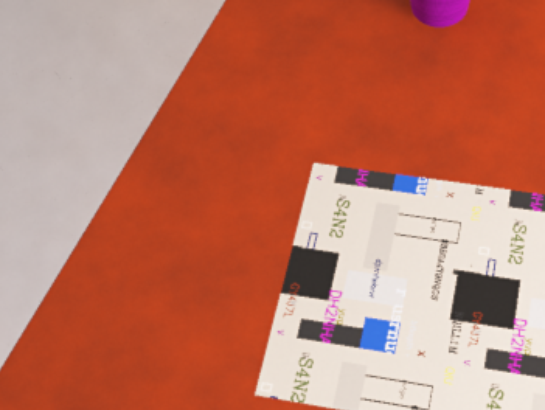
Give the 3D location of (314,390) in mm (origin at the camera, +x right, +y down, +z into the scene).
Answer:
(31, 137, 817)

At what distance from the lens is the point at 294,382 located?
0.822 metres

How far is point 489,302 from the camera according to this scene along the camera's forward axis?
840 millimetres

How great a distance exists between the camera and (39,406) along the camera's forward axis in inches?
32.82

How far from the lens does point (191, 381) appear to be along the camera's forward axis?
831 mm

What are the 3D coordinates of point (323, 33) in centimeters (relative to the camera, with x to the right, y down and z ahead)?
(4.6, -15.3, 99.7)

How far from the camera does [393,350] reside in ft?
2.713

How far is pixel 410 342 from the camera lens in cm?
82.9

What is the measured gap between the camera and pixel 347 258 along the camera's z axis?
0.873 m

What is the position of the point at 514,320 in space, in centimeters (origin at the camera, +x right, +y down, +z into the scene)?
(18.3, 8.7, 82.9)

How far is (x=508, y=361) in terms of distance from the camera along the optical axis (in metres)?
0.813

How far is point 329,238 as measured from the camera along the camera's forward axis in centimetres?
88.4

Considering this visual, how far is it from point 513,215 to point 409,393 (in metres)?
0.175
